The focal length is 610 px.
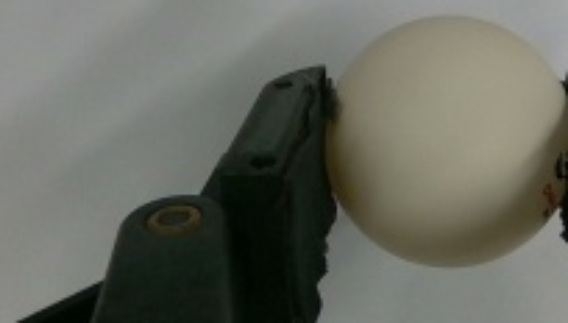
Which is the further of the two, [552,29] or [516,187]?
[552,29]

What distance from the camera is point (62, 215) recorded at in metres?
0.17

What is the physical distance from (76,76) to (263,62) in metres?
0.05

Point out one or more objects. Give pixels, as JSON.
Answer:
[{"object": "cream ball", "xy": [449, 140]}]

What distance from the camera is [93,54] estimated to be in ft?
0.53

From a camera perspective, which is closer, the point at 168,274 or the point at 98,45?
the point at 168,274

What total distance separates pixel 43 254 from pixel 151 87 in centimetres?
5.0

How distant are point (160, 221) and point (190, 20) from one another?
0.10m

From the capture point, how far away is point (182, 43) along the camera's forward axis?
159 mm

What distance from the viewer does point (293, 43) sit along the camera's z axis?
0.15m

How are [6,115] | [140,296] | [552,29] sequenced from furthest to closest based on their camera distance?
1. [6,115]
2. [552,29]
3. [140,296]

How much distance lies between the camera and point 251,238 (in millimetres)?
78

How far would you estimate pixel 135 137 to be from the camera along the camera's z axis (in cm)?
16.3

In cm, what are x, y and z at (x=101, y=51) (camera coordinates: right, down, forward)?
(-4.6, -2.9, 16.2)

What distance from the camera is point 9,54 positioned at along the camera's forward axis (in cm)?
16.6

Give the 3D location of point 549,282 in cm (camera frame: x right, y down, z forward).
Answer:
(6.8, 3.2, 15.0)

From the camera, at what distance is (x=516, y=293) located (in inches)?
5.98
